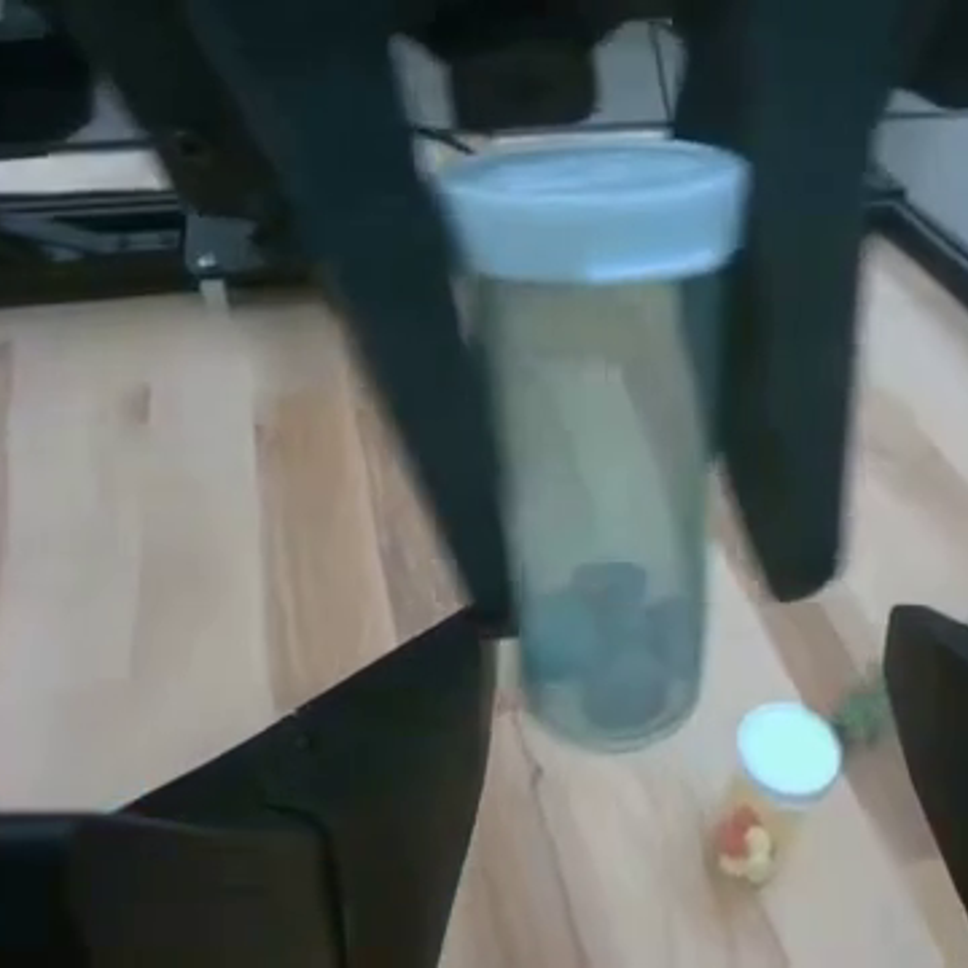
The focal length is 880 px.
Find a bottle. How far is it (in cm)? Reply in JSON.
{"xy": [592, 224], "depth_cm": 6.8}
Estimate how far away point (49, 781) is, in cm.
26.0
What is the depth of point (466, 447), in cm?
6.9
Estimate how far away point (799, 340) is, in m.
0.073
